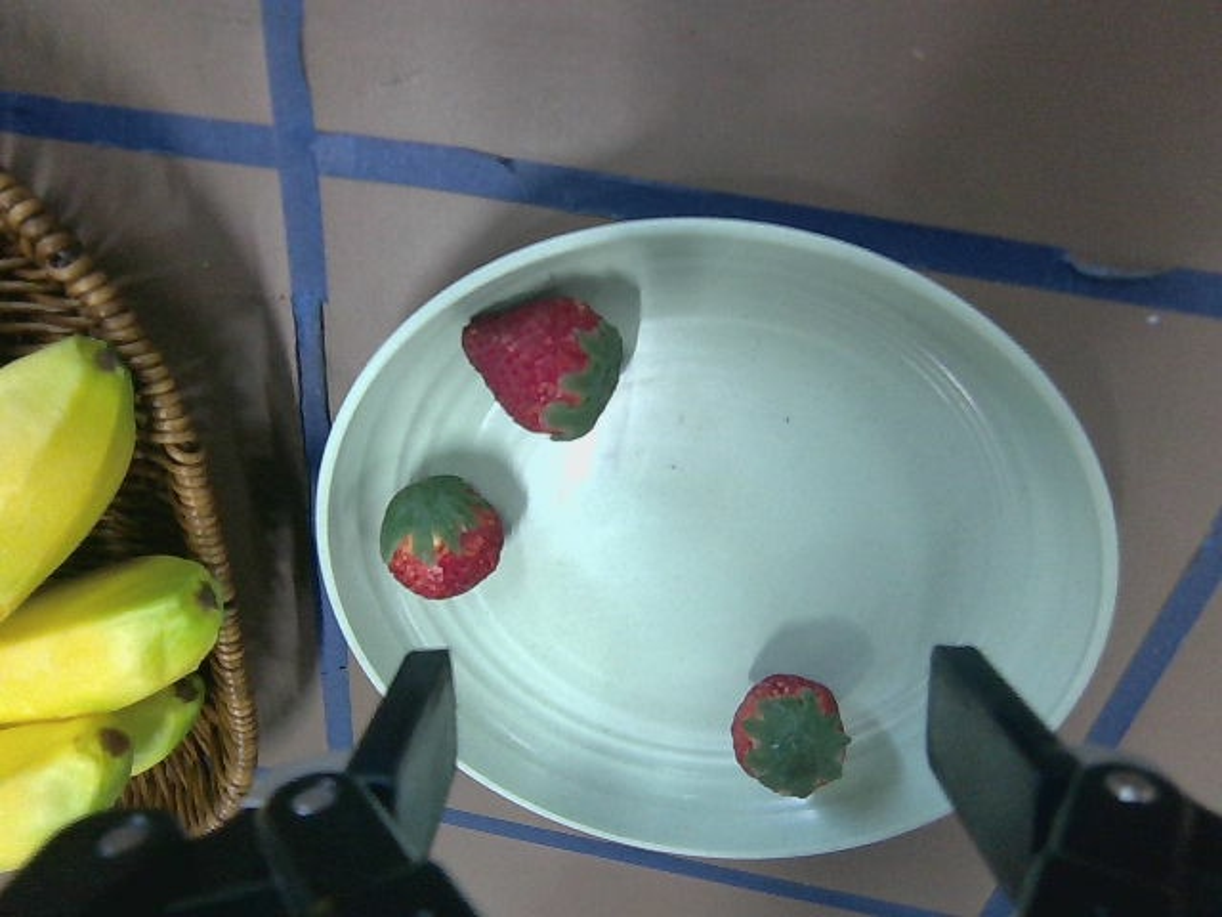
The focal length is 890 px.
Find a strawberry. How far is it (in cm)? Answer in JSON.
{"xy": [548, 354], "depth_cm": 19.1}
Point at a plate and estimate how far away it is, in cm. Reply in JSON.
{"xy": [829, 478], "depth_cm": 22.1}
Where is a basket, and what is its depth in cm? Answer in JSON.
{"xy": [218, 768], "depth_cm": 27.6}
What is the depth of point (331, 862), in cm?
8.7
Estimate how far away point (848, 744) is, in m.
0.260
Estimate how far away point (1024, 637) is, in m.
0.226
